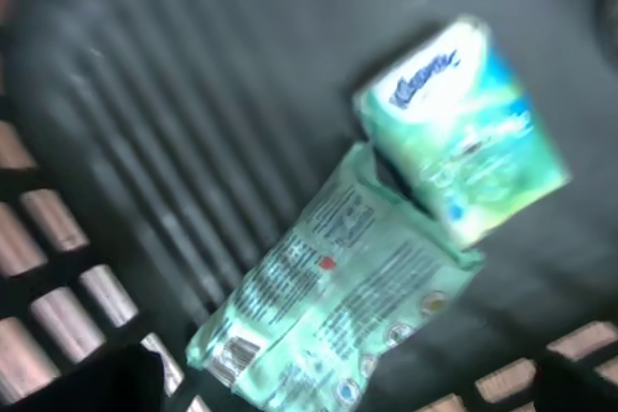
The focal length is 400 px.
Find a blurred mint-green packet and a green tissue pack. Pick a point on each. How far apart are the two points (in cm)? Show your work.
Blurred mint-green packet: at (334, 298), depth ~ 16.6 cm
Green tissue pack: at (463, 124), depth ~ 14.9 cm
Difference in the image plane ~ 8.3 cm
Depth difference = 16.6 - 14.9 = 1.7 cm
Distance = sqrt(difference in the image plane**2 + depth difference**2) = sqrt(8.3**2 + 1.7**2) = 8.5 cm
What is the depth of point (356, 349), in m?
0.170
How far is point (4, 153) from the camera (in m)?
0.145
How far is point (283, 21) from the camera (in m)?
0.164
